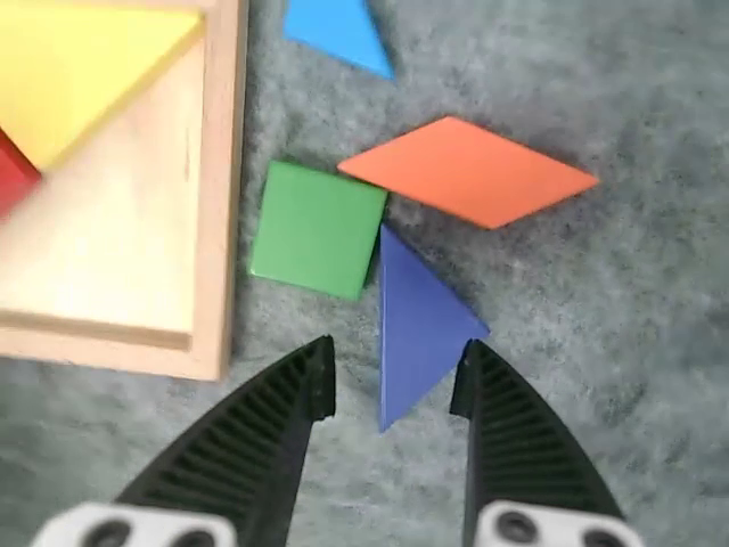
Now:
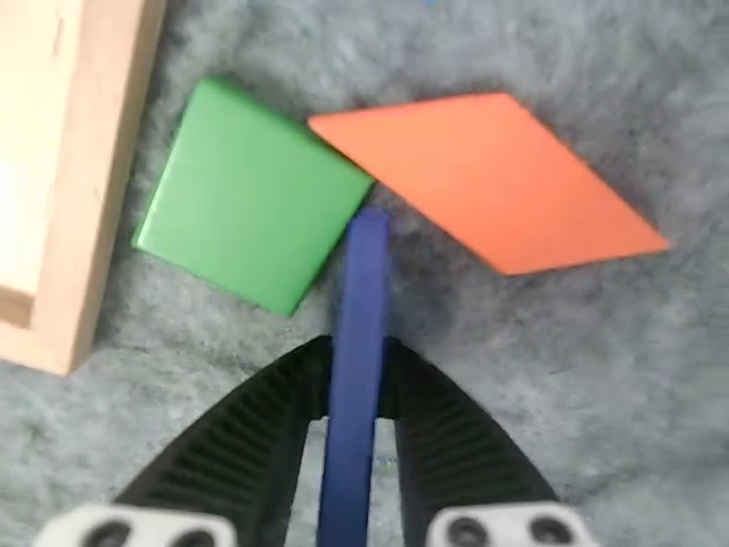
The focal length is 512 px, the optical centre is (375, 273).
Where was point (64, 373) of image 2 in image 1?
[216, 383]
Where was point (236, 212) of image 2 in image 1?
[307, 236]
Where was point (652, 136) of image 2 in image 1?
[556, 116]
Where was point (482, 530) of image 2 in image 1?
moved
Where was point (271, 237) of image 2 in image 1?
[332, 246]
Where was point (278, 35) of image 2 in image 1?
[309, 128]
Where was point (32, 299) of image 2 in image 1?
[190, 336]
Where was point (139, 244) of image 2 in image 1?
[253, 273]
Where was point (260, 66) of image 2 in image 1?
[302, 148]
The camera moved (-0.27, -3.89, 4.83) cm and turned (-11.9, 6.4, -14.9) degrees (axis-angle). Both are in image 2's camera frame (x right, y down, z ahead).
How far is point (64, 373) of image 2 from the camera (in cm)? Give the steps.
Match in image 1: (216, 383)
Lens distortion: small
Corrected for the turn = (216, 383) rotated by (11.9, -6.4, 14.9) degrees = (144, 225)
Parallax in y = 225 - 373 = -148 px
Pixels from centre = 225 - 273 = -48 px
Depth = (focal length × move down - pixels from centre × move ahead) / parallax = (512 × (-3.89) - (-48) × 4.83) / (-148) = (-1991.68 - (-231.84)) / (-148) = -1759.84 / (-148) = 11.9 cm
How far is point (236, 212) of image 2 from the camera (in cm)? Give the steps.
Match in image 1: (307, 236)
Lens distortion: small
Corrected for the turn = (307, 236) rotated by (11.9, -6.4, 14.9) degrees = (271, 100)
Parallax in y = 100 - 212 = -112 px
Pixels from centre = 100 - 273 = -173 px
Depth = (focal length × move down - pixels from centre × move ahead) / parallax = (512 × (-3.89) - (-173) × 4.83) / (-112) = (-1991.68 - (-835.59)) / (-112) = -1156.09 / (-112) = 10.3 cm
